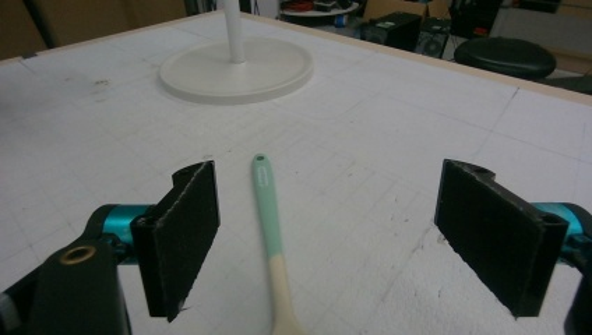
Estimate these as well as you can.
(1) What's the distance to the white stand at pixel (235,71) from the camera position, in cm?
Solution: approximately 39.1 cm
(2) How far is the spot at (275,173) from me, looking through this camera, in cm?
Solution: approximately 25.6 cm
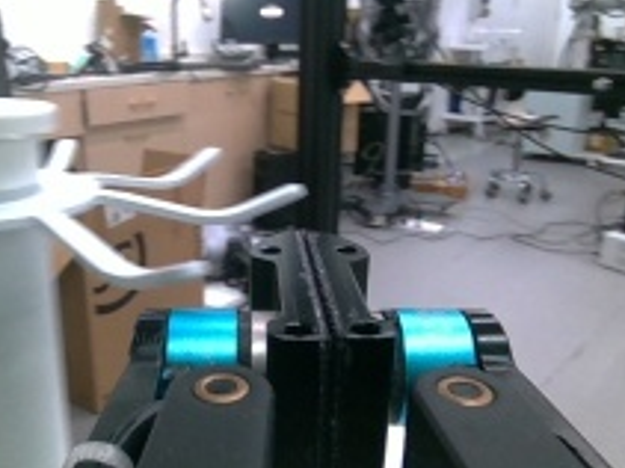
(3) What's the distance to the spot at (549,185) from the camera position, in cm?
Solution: approximately 431.0 cm
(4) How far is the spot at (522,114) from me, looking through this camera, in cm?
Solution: approximately 408.4 cm
